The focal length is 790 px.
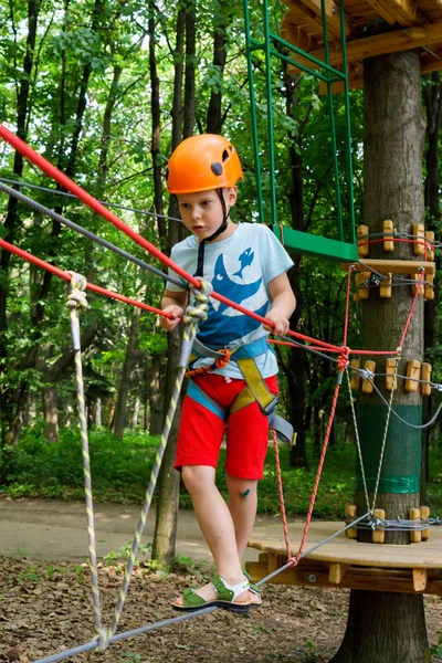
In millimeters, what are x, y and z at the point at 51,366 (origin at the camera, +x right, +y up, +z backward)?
(-4056, -832, -18875)

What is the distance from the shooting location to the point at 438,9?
4.27m

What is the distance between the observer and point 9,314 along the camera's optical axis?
2292cm

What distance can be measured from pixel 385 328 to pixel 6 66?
753 cm

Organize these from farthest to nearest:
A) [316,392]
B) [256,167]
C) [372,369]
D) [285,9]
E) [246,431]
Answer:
[316,392] > [285,9] > [372,369] > [256,167] > [246,431]

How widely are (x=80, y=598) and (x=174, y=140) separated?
439cm

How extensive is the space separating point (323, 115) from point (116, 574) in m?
8.47

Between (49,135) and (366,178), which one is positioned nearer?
(366,178)

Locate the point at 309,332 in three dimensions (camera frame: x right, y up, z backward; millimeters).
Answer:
(2090, -13, -18547)

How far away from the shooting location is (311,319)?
18.5 m

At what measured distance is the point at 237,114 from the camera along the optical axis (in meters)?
11.5

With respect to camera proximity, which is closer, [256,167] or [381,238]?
[256,167]

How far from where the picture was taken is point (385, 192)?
14.6ft

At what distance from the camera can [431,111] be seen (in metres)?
12.2

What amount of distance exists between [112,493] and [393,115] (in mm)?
8043

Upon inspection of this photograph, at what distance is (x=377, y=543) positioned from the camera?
4160mm

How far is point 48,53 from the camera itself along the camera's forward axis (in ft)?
32.9

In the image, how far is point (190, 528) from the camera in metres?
9.51

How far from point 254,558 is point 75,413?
2113 centimetres

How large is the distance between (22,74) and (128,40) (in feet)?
7.56

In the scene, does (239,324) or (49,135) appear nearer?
(239,324)

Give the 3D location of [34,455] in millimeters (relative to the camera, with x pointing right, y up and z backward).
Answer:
(-3226, -2154, -13680)

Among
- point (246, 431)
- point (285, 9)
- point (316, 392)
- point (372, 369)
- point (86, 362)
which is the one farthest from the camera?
point (86, 362)
